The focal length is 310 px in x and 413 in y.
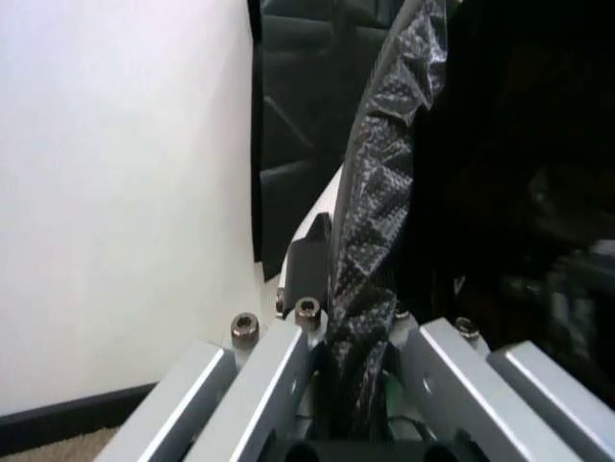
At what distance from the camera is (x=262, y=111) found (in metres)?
0.347

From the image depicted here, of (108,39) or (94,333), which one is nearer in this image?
(108,39)

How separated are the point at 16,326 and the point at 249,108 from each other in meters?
0.347

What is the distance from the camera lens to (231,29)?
346 mm

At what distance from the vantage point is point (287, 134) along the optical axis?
366mm

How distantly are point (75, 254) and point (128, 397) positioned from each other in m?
0.184

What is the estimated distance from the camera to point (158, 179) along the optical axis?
373 millimetres

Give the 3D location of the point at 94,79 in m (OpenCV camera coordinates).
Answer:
(-0.221, -0.119, 0.321)

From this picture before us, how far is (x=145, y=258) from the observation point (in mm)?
399

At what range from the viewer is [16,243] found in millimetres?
348

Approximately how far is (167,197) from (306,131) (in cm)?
18.1

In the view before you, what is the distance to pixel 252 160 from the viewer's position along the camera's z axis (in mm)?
393

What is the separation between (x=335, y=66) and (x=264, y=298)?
0.267 metres

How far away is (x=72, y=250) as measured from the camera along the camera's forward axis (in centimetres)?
36.8

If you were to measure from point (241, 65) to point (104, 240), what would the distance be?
22.9 cm

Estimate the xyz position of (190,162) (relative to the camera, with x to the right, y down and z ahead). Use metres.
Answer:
(-0.141, -0.064, 0.378)

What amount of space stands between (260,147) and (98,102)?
17.4 centimetres

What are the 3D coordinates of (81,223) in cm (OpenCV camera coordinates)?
(-26.4, -0.8, 36.2)

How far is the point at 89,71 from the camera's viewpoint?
1.044 feet

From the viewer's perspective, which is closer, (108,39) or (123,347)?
(108,39)
